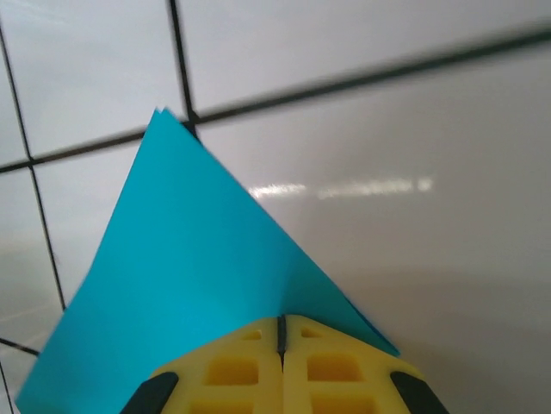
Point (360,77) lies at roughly 0.07 metres from the camera.
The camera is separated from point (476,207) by 0.07 metres.
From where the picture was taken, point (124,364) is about 0.14 metres away.
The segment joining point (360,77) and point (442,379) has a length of 0.07 metres.
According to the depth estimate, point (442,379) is 0.08 metres from the camera.
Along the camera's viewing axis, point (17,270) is 0.18 metres out.
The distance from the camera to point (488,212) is 0.06 metres.
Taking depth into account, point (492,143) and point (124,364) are 0.15 metres apart.
